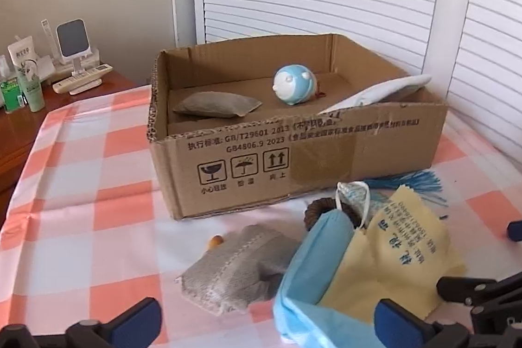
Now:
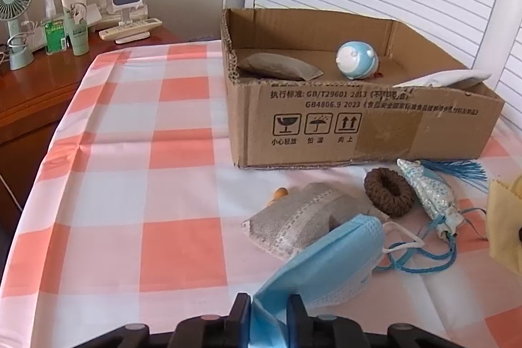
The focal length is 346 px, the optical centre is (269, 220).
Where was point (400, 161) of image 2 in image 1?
[340, 186]
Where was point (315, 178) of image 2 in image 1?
[252, 219]
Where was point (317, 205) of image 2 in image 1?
[246, 252]
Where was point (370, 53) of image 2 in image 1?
[305, 75]
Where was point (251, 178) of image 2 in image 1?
[189, 228]
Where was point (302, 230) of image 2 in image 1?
[230, 282]
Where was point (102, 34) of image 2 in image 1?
[56, 87]
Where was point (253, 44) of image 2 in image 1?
[194, 82]
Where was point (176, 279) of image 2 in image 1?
hidden
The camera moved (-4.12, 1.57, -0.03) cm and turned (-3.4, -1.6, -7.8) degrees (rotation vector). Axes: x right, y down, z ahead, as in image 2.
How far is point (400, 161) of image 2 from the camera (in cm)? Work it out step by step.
In image 1: (340, 186)
Lens distortion: too large to triangulate
Depth ≈ 26.4 cm
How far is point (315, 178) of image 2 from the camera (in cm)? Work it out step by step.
In image 1: (252, 219)
Lens distortion: small
With the camera's turn undone = (252, 219) rotated by (3.4, 1.6, 7.8) degrees = (263, 197)
Shift in x = 263 - 315 = -52 px
Pixels from centre = 263 - 269 = -6 px
Depth = (focal length × move right - pixels from centre × move ahead) / shift = (346 × (-4.12) - (-6) × (-0.03)) / (-52) = (-1425.52 - 0.18) / (-52) = -1425.7 / (-52) = 27.4 cm
